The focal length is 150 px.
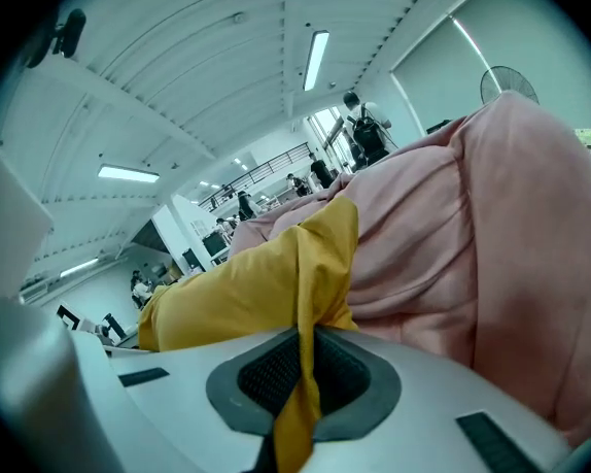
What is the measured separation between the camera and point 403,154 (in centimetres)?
17.8

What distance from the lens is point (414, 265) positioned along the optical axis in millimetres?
154

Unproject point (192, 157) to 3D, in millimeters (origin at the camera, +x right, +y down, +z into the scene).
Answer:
(-2194, -1693, 2833)

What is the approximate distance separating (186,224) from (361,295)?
4.308m

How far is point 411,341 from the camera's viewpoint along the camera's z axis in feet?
0.490

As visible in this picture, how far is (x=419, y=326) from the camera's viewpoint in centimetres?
14.8

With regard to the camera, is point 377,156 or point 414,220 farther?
point 377,156

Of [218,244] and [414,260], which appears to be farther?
[218,244]

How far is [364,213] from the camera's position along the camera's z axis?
0.659 feet

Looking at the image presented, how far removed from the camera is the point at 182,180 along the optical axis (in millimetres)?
3159

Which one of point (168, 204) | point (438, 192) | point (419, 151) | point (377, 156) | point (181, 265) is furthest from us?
point (181, 265)

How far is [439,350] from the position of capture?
115 millimetres

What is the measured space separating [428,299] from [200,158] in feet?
13.629

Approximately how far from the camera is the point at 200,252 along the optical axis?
349.5 cm

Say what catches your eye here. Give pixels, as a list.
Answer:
- pillow (243, 292)
- pink chair (468, 220)

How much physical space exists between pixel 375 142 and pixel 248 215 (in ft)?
7.320

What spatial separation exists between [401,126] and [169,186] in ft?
17.749

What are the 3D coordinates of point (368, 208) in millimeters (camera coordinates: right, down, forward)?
(99, -39, 198)
